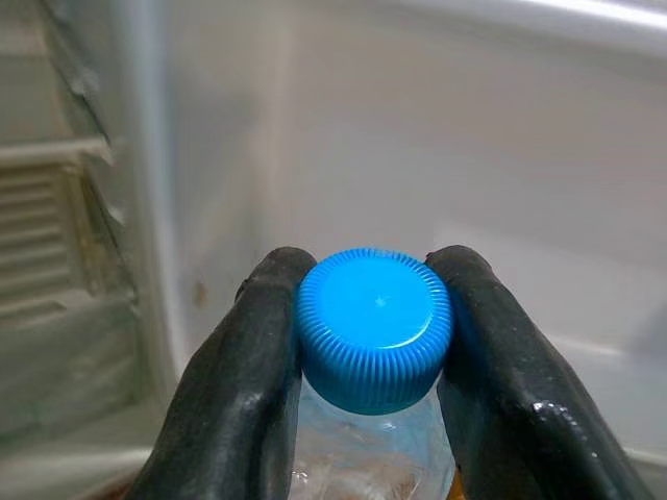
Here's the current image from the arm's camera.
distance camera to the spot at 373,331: 0.071 metres
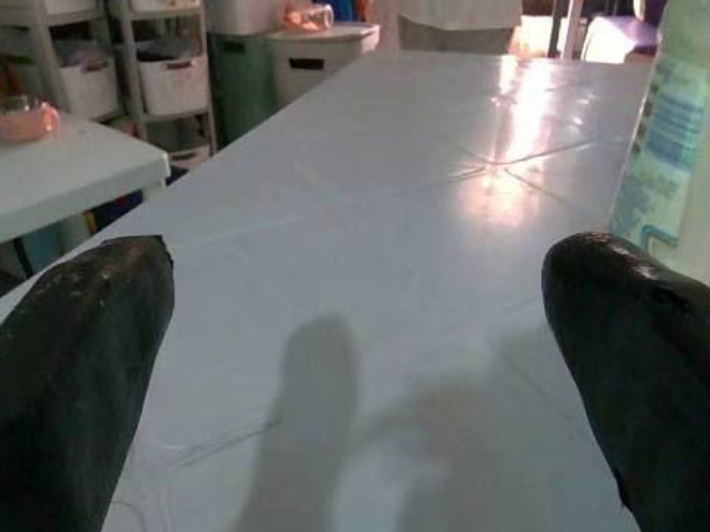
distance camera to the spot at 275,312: 0.234 metres
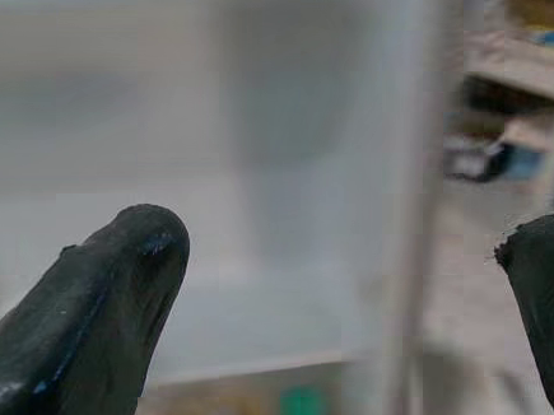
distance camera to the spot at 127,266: 0.079 metres
